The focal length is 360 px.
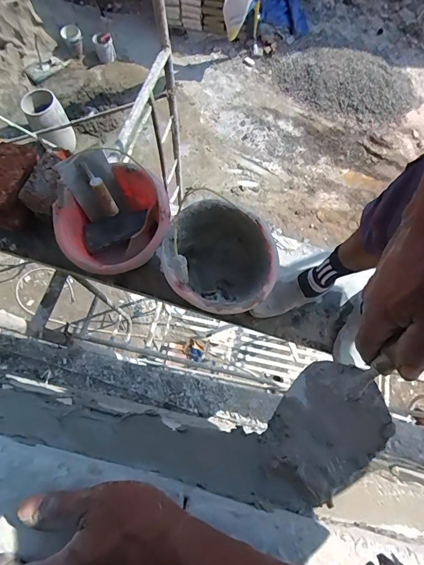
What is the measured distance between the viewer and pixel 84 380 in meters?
1.446

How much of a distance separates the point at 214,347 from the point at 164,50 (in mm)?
1970

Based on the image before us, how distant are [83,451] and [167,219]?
608 mm

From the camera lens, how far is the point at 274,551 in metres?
0.308

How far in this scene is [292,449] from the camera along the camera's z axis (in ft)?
1.165

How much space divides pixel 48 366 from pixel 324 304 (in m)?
1.088

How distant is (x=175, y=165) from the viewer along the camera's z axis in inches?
83.62

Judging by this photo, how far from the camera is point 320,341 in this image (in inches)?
40.41

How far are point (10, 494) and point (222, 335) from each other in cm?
247.1

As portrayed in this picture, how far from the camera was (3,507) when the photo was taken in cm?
30.9

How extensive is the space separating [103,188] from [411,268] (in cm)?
75.9

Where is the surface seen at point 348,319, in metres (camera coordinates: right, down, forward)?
(0.402, 0.106, 1.047)

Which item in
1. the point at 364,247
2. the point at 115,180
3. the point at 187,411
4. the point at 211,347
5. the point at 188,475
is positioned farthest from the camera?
the point at 211,347

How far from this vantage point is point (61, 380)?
1428mm

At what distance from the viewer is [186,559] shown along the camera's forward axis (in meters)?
0.225

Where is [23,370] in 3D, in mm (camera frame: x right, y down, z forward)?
(-743, 343, 1446)

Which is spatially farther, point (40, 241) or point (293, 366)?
point (293, 366)

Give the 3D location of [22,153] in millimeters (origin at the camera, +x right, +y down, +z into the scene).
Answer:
(-516, -354, 956)

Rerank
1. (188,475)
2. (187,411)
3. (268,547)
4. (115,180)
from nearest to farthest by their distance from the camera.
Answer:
(268,547) → (188,475) → (115,180) → (187,411)

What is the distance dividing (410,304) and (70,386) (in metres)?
1.414

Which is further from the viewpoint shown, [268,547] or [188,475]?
[188,475]

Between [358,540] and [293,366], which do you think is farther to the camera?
[293,366]

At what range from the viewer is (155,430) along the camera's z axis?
37.5 cm
